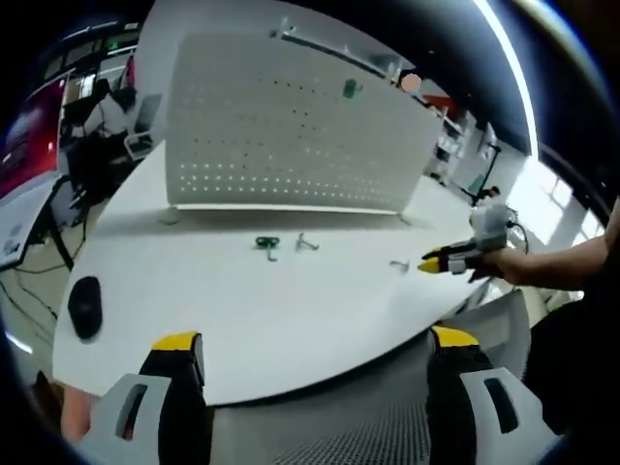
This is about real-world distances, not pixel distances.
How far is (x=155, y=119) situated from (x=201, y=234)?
178.3 cm

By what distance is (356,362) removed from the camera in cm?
23.5

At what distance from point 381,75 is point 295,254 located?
293.4 centimetres

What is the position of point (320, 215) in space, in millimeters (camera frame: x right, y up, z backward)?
(18, 55, -516)

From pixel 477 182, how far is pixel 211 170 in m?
2.286

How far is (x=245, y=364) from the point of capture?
0.197 meters

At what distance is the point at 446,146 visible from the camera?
3186mm

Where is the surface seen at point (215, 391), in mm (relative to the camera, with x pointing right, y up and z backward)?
(-106, -168, -158)

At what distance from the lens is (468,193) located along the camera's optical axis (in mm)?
1671

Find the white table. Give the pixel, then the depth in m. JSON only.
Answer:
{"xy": [292, 310], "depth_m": 0.280}

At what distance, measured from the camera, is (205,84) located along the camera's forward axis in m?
0.248

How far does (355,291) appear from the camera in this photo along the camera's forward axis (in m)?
0.343

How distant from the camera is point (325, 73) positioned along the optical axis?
0.309 meters

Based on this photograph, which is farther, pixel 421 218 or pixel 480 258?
pixel 421 218

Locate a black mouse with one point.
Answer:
(84,304)

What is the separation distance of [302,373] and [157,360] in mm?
193

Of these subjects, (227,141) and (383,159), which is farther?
(383,159)

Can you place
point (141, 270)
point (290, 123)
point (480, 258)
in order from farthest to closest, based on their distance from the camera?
point (290, 123) → point (480, 258) → point (141, 270)

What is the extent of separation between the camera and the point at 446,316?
0.339m

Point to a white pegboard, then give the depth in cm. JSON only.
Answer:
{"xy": [292, 126], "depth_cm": 36.7}
